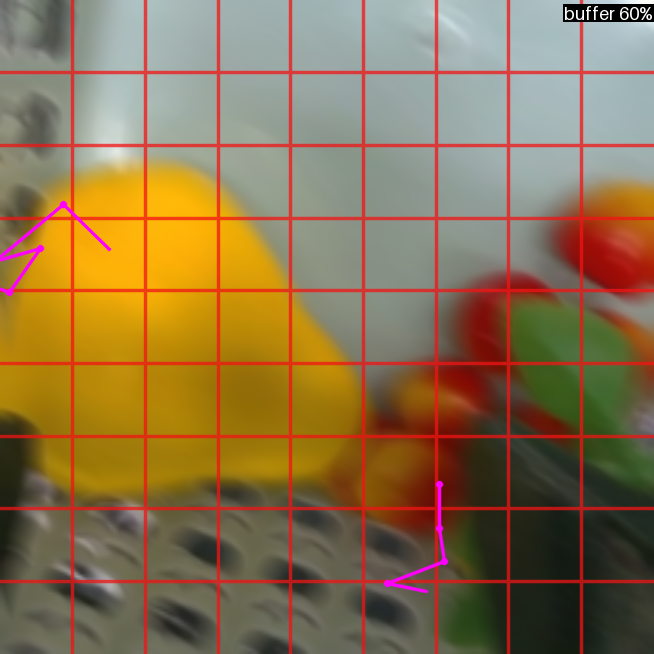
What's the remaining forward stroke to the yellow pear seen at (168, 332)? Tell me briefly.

About 0.021 m, forward only.

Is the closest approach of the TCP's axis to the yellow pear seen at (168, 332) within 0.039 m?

yes

